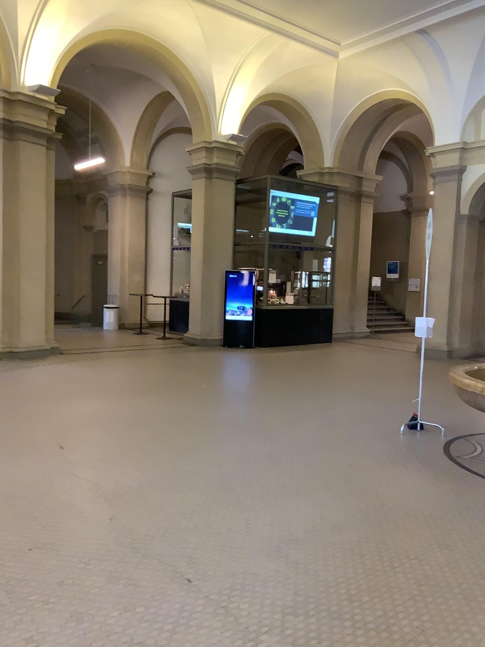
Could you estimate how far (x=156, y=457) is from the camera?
4.74 m

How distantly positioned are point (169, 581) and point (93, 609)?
417 mm

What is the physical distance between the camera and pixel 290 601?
8.90 ft

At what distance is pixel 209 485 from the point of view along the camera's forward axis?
418 centimetres

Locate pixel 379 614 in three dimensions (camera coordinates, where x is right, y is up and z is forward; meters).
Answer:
(0.67, -1.46, 2.64)

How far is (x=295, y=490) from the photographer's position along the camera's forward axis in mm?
4160

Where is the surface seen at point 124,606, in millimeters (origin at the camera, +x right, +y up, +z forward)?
(-574, -1414, 2625)

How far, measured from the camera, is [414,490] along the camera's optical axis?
4230 millimetres

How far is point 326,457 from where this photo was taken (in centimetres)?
492

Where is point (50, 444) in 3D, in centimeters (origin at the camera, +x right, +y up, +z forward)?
(-174, -117, 492)

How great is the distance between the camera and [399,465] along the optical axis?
4777 mm

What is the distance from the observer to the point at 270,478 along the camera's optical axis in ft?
14.4

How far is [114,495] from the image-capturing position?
154 inches

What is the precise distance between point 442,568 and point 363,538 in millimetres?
497
